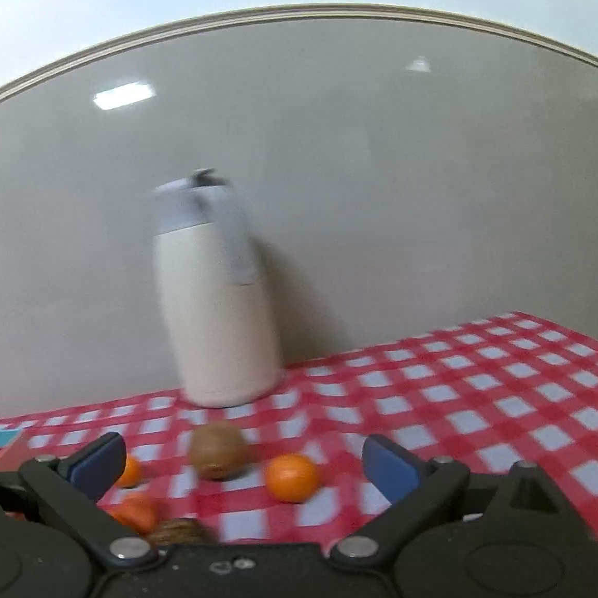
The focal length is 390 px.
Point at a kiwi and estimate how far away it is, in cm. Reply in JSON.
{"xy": [217, 451], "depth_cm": 29.5}
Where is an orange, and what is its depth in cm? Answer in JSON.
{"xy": [292, 478], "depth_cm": 25.0}
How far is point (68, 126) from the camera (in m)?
0.46
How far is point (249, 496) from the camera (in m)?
0.28
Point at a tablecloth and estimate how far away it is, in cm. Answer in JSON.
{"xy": [514, 409], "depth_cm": 28.6}
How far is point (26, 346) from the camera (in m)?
0.55
